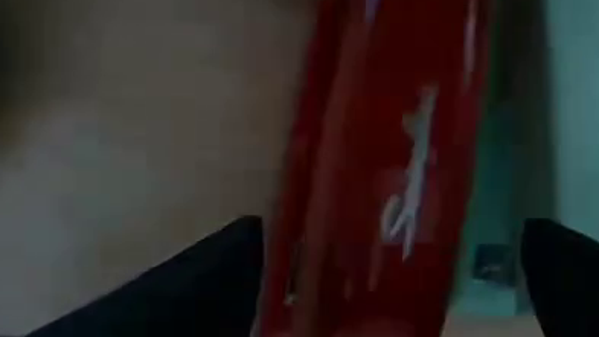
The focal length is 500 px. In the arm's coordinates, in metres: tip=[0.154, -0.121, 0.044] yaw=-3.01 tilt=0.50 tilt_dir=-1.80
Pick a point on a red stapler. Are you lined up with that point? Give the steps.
Red stapler: at (386, 166)
Spot straight below the gripper: (388, 235)
Offset right in the image ≈ -0.001 m
Offset up in the image ≈ 0.015 m
Image right, in the arm's axes = (cos(yaw), sin(yaw)) = (cos(-3.01), sin(-3.01)) = (-0.991, -0.131)
Image up, in the arm's axes = (-sin(yaw), cos(yaw)) = (0.131, -0.991)
Move = offset right · image right + offset up · image up = -0.001 · (-0.991, -0.131) + 0.015 · (0.131, -0.991) = (0.003, -0.015) m
New position = tip + move = (0.154, -0.121) + (0.003, -0.015) = (0.157, -0.136) m
Distance to move = √(0.003² + (-0.015)²) = 0.015 m
Lined up (within 0.02 m)? 0.015 < 0.02, so yes
